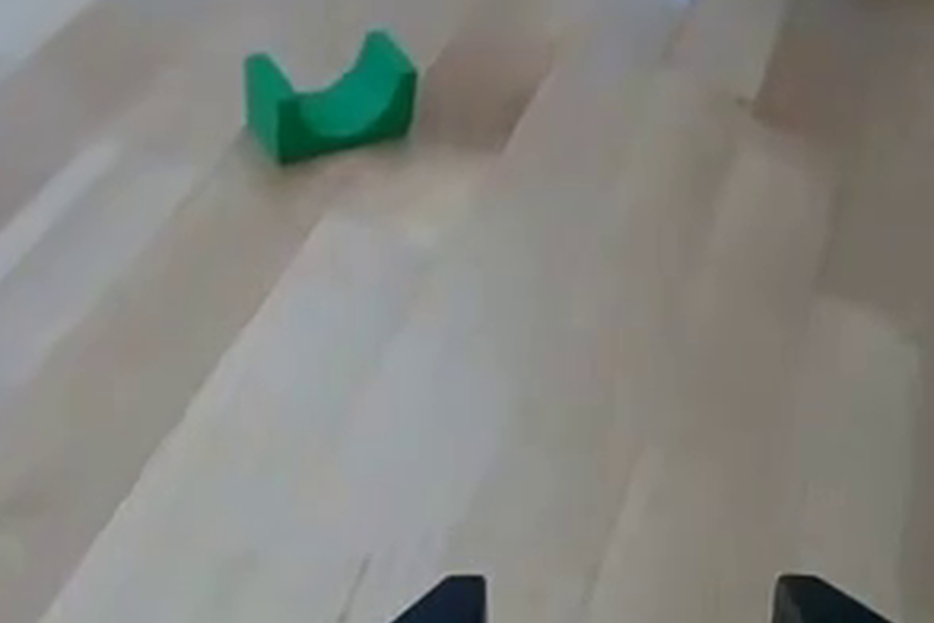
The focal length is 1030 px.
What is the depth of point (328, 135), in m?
0.405
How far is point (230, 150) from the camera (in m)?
0.402
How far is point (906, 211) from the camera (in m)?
0.459
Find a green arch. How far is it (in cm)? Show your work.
Position in the image: (331, 96)
Edge pixels: (247, 114), (418, 79)
Apparent size = √((418 − 247)² + (114 − 79)²) = 175 px
True size ≈ 6.9 cm
Depth = focal length × true size ÷ apparent size = 1030 × 6.9 ÷ 175 = 40.6 cm
